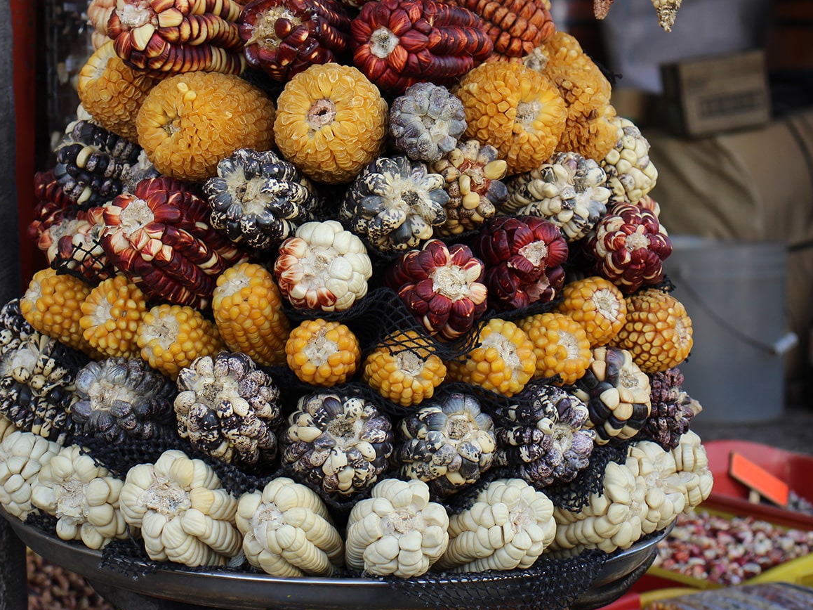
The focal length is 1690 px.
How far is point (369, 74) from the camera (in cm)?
118.1
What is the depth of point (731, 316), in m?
2.728
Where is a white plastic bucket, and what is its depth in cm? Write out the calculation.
Pixel: (733, 325)
Edges: (722, 240), (747, 422)
Size in pixels = sqrt((747 - 722)**2 + (422 - 240)**2) = 184 px
Real size ~ 29.8 cm
Distance from the camera = focal length * real size / size in pixels = 1690 * 29.8 / 184 = 273.7 cm
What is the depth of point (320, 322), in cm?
114.1
